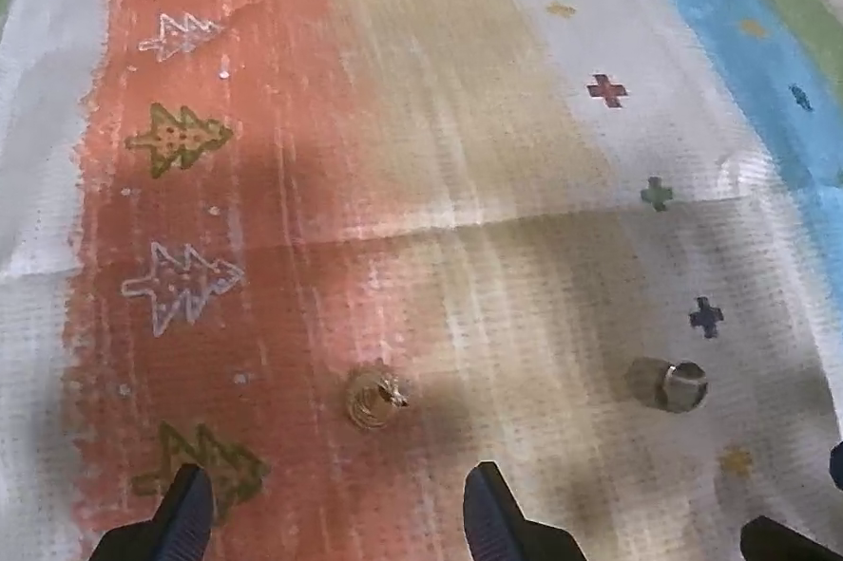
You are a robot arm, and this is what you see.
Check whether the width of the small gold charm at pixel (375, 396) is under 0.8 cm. No
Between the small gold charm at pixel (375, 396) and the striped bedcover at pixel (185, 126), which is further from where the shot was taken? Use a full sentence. For the striped bedcover at pixel (185, 126) versus the small gold charm at pixel (375, 396), the deeper object is the striped bedcover.
